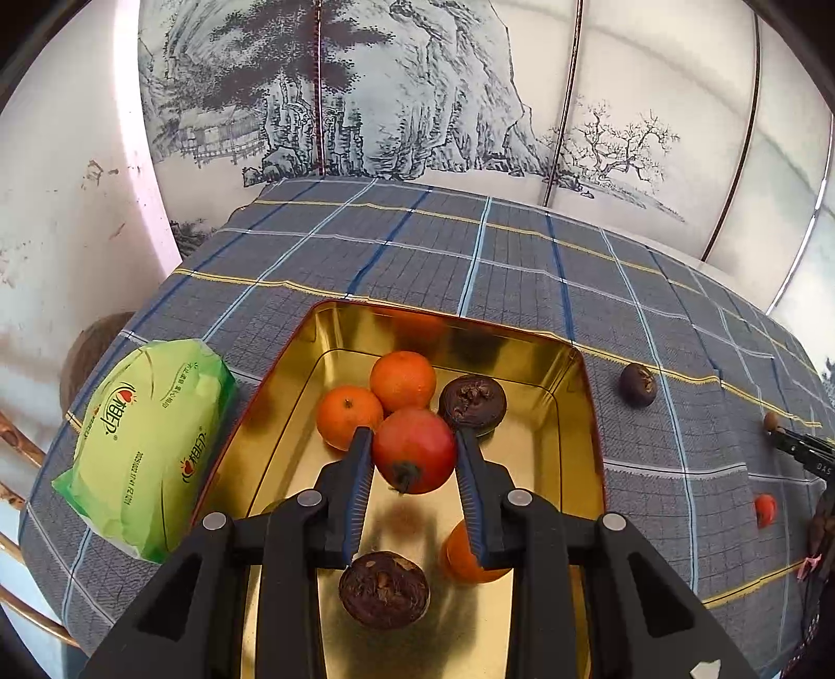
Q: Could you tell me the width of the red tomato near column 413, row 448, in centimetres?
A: Maybe 2.8 centimetres.
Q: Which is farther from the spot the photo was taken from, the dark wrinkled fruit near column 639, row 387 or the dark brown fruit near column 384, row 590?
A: The dark wrinkled fruit, by depth.
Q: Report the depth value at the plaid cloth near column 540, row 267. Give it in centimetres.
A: It's about 34.8 centimetres away.
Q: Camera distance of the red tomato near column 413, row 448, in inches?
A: 3.9 inches or so.
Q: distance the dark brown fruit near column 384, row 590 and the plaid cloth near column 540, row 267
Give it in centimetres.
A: Roughly 35.1 centimetres.
